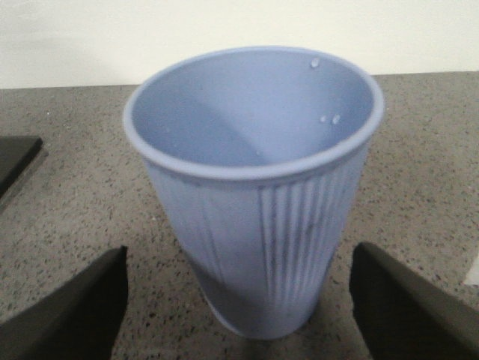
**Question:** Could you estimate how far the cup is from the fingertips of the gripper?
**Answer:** 0.034m

